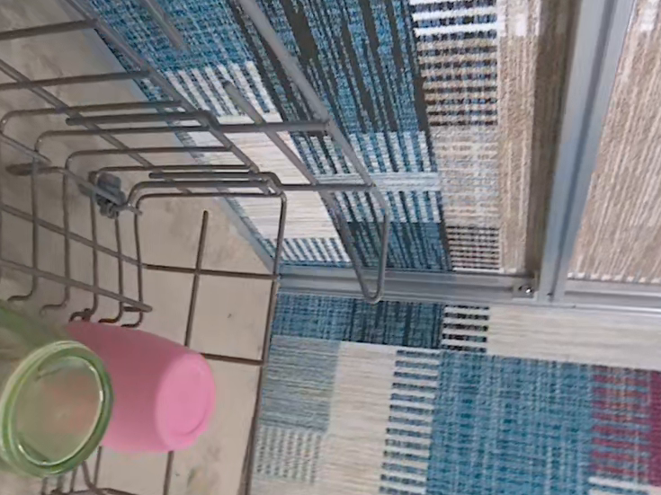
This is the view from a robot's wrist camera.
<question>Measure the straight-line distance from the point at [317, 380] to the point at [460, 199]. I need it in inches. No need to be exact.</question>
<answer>13 inches</answer>
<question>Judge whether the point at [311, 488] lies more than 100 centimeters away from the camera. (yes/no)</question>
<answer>no</answer>
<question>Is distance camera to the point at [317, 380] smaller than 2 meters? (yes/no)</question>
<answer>yes</answer>
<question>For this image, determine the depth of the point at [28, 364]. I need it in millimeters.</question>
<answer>261 millimeters</answer>
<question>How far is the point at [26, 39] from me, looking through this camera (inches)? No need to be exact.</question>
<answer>17 inches</answer>
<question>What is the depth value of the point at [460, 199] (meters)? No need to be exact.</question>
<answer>0.71 meters</answer>
